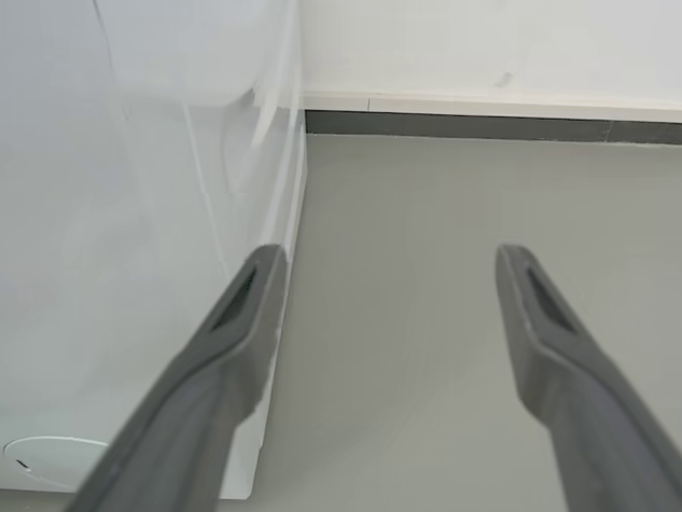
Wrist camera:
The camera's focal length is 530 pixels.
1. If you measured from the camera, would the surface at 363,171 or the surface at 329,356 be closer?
surface at 329,356
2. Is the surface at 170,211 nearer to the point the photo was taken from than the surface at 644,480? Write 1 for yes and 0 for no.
0
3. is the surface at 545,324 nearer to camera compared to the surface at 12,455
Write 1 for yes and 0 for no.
1
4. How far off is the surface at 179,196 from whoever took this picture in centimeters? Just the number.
24.0
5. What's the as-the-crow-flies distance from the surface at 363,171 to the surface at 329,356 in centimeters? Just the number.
32.6
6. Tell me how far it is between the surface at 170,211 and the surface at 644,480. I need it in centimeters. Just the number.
21.0
